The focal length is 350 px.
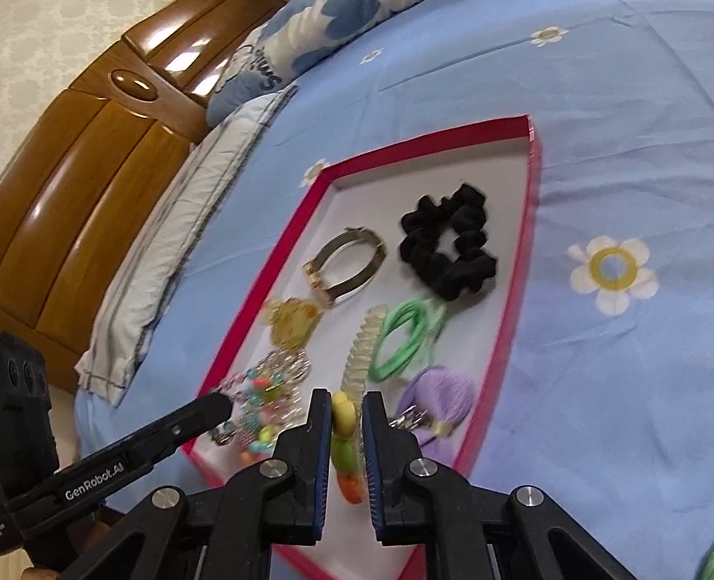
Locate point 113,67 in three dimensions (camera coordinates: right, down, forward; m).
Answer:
(-0.776, -0.748, 0.768)

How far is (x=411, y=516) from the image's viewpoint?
65 millimetres

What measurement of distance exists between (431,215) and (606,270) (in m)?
0.113

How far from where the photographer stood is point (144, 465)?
0.408 ft

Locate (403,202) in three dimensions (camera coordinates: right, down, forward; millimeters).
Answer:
(37, -69, 268)

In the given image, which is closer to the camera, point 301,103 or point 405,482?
point 405,482

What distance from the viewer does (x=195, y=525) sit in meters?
0.058

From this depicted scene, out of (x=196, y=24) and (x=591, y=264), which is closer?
(x=591, y=264)

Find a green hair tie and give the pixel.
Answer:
[404, 340]

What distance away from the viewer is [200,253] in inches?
20.80

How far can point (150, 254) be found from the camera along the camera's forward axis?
0.546 metres

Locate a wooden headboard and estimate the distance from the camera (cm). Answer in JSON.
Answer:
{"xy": [96, 168], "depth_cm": 75.4}

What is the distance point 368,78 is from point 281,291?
1.240ft

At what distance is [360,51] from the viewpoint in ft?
1.924

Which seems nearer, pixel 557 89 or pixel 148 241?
pixel 557 89

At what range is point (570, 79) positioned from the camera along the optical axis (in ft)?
0.707

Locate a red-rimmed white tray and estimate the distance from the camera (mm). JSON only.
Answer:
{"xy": [530, 214], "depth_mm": 169}

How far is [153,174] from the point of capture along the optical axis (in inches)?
34.20

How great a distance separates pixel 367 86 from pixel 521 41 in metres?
0.238

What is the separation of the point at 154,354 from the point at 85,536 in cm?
36.5
